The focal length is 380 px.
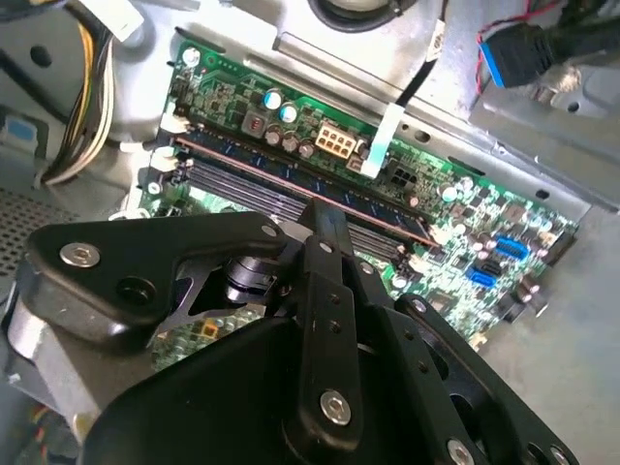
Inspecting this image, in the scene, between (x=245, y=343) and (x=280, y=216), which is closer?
(x=245, y=343)

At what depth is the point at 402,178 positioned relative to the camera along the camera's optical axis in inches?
7.83

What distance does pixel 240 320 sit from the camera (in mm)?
253

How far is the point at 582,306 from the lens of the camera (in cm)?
21.2

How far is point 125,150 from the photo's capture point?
0.203 metres

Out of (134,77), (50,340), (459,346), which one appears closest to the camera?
(50,340)

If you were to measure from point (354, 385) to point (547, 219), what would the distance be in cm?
20.8

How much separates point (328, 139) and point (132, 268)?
0.135 metres

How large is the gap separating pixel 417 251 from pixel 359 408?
0.550 ft

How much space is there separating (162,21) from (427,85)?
0.453ft

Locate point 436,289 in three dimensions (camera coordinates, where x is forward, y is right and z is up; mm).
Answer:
(248, 82, -37)

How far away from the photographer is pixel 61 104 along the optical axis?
0.200 m

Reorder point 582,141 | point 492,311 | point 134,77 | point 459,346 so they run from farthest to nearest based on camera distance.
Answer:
point 492,311 > point 134,77 > point 582,141 > point 459,346

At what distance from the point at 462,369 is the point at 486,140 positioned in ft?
0.522

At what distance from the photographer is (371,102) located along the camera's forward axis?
20.2cm

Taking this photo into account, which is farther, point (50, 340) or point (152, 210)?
point (152, 210)

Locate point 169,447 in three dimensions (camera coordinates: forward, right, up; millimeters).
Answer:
(53, -19, -30)

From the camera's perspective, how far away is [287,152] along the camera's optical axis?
0.656ft

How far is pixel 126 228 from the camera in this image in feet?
0.272

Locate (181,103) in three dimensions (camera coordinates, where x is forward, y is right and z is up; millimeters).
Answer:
(188, -63, 64)

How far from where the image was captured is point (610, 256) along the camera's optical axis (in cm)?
20.8

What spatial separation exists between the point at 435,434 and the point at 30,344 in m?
0.074
